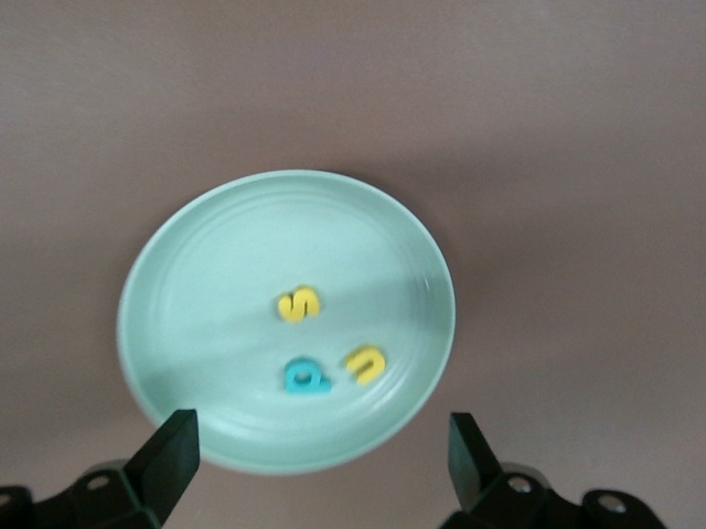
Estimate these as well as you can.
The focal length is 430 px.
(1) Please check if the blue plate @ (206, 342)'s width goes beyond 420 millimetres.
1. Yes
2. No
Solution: 2
